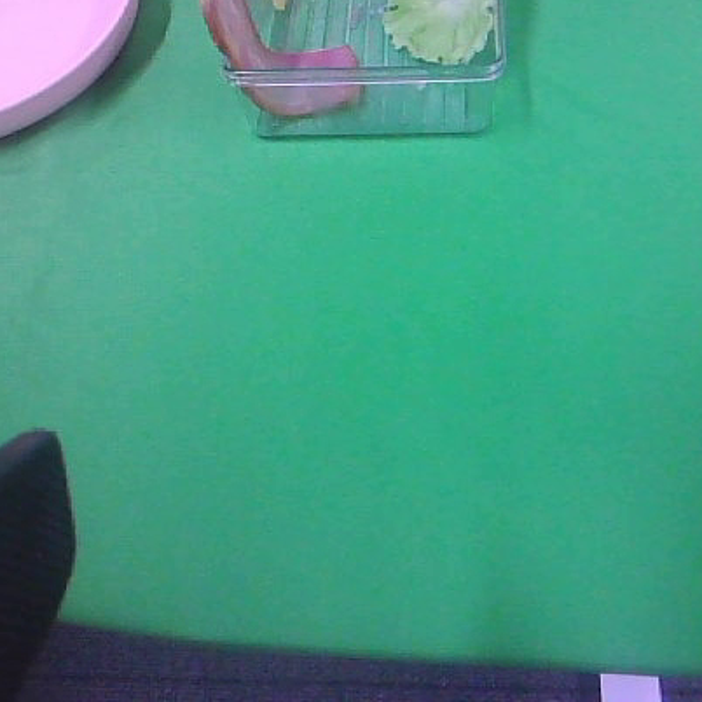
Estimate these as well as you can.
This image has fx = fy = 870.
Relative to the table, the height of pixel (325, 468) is 0.000 m.
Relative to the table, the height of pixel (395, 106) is 0.021 m.
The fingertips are 0.214 m off the table.
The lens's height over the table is 0.331 m.
